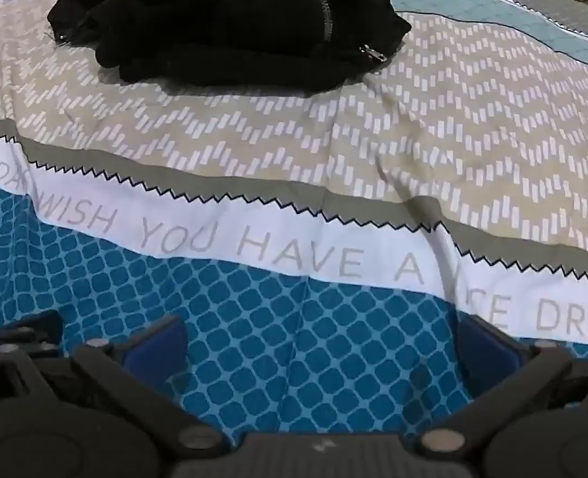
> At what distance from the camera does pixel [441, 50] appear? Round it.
~0.31 m
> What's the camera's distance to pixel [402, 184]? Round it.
~0.22 m
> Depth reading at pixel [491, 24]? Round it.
~0.33 m
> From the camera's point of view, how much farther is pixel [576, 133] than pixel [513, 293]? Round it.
~0.06 m
